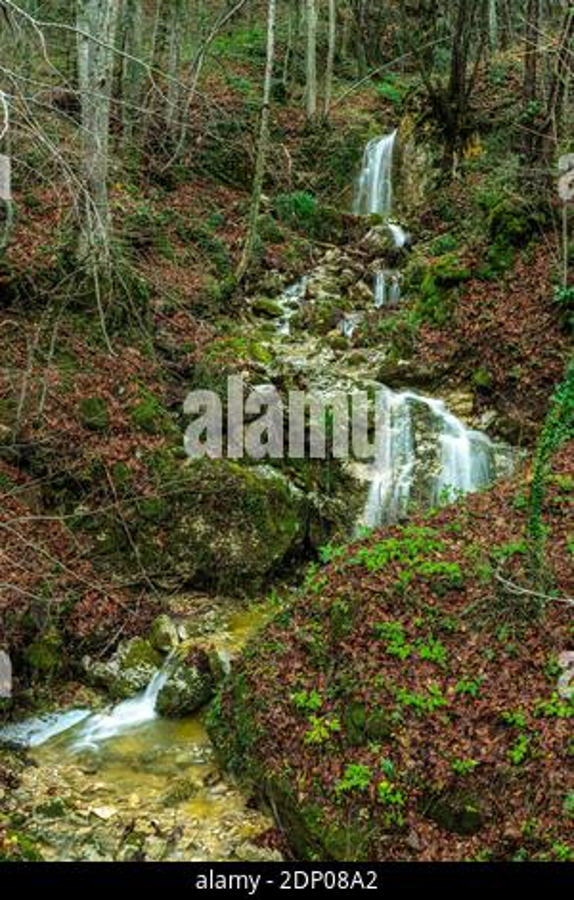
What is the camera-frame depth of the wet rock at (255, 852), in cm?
531.2
